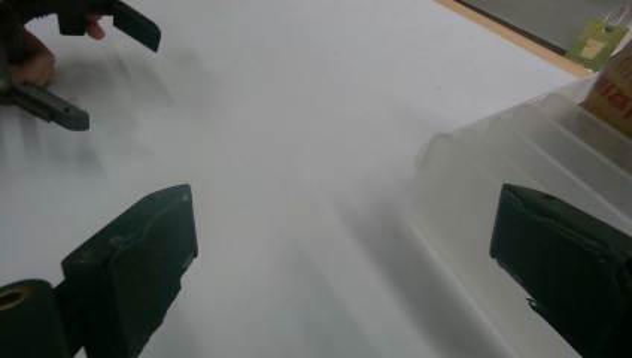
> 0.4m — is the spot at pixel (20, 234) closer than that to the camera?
yes
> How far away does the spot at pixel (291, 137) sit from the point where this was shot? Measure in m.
around 0.268m
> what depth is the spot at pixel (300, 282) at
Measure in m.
around 0.197m
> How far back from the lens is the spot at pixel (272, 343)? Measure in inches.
around 7.0in
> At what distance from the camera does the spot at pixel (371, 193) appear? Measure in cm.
around 23.7cm
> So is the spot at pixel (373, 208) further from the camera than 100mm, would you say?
yes
